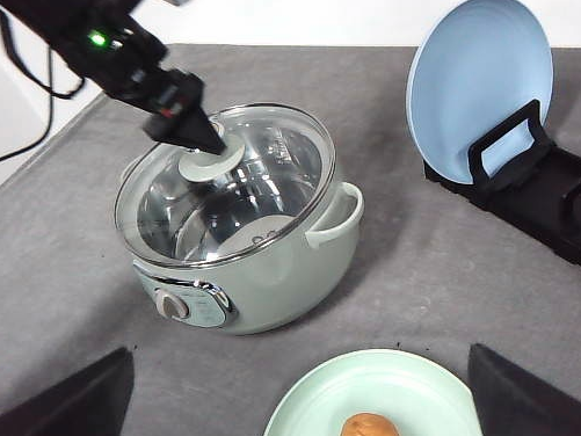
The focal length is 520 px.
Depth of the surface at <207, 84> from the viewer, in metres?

0.987 metres

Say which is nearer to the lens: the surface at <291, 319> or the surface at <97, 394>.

The surface at <97, 394>

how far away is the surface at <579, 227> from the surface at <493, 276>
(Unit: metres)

0.094 metres

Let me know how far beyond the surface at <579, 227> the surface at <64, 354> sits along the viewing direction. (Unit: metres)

0.114 metres

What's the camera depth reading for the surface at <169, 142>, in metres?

0.507 metres

